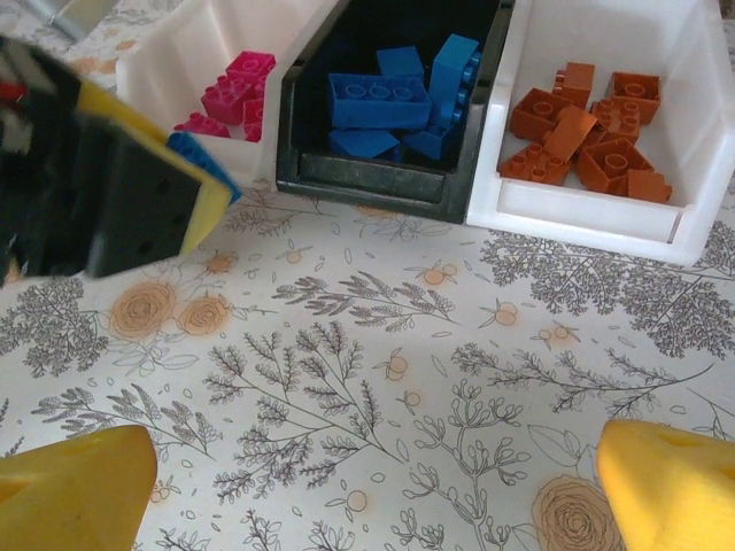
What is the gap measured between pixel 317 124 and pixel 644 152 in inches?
8.75

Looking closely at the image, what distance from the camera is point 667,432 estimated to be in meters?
0.084

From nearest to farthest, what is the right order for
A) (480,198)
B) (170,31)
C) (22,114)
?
(22,114) → (480,198) → (170,31)

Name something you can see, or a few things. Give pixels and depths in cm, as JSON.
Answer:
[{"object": "black tray", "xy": [379, 191], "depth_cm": 27.1}]

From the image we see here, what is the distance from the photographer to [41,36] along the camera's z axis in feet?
1.626

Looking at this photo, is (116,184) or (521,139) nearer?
(116,184)

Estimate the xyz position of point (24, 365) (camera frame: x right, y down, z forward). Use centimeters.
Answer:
(-20.3, 5.3, 25.9)

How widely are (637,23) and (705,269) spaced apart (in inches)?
6.77

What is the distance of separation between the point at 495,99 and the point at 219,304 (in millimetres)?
197

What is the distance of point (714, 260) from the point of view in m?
0.261

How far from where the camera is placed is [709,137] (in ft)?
0.751

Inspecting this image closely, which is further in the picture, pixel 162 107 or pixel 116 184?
pixel 162 107

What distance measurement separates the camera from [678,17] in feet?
0.950

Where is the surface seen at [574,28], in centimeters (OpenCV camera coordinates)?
(14.3, -17.4, 31.1)

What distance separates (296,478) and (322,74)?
0.787 feet

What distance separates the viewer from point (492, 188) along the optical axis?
248 millimetres

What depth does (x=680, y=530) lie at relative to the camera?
0.071 m

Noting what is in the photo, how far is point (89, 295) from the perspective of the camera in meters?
0.285
